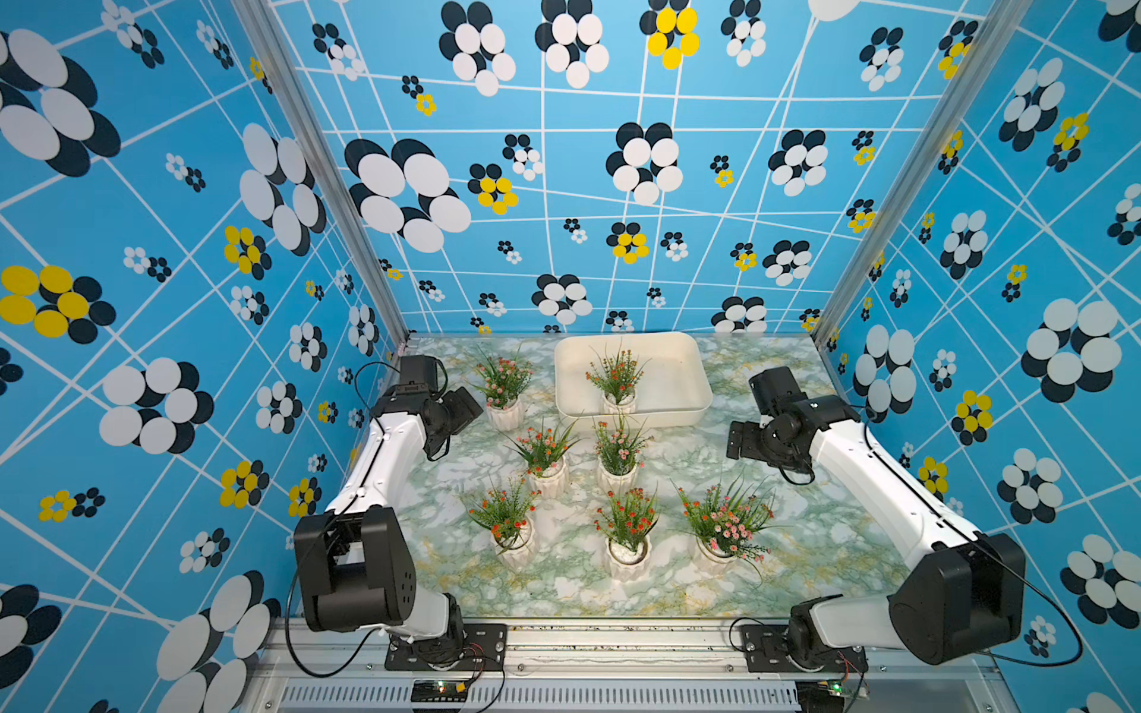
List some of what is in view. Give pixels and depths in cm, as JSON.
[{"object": "middle centre potted gypsophila", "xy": [618, 445], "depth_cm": 86.2}, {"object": "front left potted gypsophila", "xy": [507, 514], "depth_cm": 78.8}, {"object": "middle left potted gypsophila", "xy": [544, 450], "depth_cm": 84.9}, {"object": "front right pink potted gypsophila", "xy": [728, 525], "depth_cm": 73.4}, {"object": "front centre potted gypsophila", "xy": [629, 522], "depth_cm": 74.0}]
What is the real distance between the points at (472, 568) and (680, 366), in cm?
69.4
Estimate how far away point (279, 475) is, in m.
0.784
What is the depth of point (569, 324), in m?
1.255
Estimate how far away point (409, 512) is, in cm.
91.7
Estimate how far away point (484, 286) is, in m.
1.150
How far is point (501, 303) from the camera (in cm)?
119.2
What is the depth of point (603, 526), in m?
0.769
